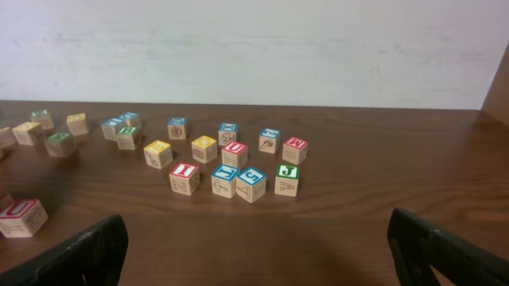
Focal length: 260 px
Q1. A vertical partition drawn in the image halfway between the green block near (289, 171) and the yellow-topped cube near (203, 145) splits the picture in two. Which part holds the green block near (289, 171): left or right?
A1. right

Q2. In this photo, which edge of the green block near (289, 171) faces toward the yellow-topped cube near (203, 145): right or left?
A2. left

